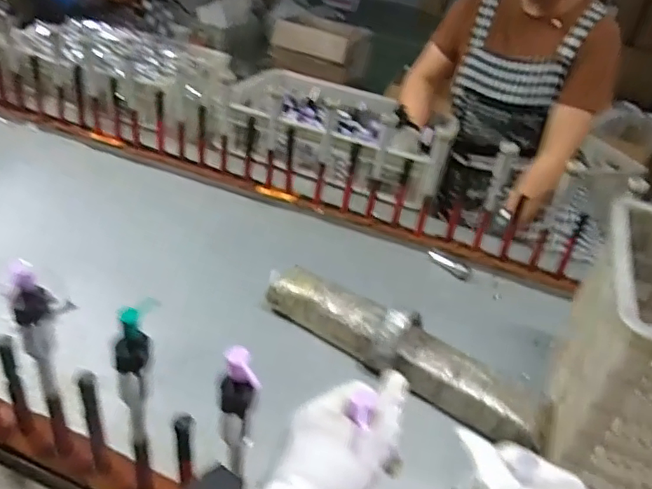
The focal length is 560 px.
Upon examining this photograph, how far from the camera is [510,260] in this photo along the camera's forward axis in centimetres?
101.8

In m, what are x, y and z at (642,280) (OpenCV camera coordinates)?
(0.482, 0.055, 0.848)

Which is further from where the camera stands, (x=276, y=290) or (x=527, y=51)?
(x=527, y=51)

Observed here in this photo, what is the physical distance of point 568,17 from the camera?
116.5cm

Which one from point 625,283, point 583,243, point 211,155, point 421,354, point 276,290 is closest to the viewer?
point 625,283

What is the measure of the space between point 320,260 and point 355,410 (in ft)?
2.396

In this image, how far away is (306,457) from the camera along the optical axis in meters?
0.370

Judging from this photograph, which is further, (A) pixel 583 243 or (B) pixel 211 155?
(B) pixel 211 155

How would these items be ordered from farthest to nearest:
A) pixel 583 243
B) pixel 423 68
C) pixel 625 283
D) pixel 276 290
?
pixel 423 68 > pixel 583 243 > pixel 276 290 > pixel 625 283

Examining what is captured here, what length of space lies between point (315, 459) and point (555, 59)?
109.2cm

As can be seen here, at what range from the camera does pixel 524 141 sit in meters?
1.270

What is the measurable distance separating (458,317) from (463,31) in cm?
70.0

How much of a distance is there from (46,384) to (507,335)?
0.732 metres

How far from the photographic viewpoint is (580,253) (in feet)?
3.196

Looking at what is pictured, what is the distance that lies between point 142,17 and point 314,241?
1409 mm

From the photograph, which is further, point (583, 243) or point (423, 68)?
point (423, 68)

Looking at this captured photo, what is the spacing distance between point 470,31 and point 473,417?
3.068ft

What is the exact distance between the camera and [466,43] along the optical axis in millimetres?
1281

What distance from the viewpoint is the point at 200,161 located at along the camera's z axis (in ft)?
3.739

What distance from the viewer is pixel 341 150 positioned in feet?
3.407

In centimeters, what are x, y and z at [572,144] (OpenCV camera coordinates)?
(52.5, -21.3, 118.9)

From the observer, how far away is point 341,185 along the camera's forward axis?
1071 millimetres

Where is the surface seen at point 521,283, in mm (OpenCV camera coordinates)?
(356, 71, 1012)
